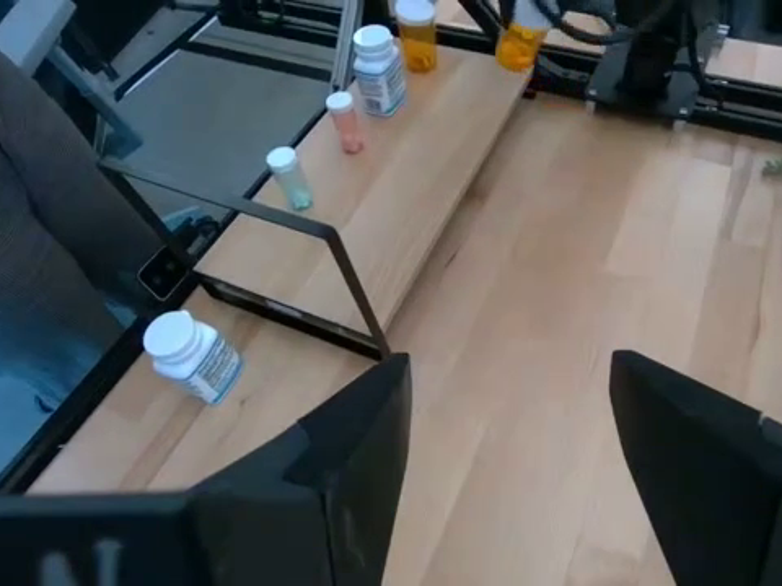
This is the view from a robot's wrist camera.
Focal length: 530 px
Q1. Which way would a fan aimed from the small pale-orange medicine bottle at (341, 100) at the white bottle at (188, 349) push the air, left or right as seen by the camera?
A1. left

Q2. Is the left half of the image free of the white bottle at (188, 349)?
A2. no

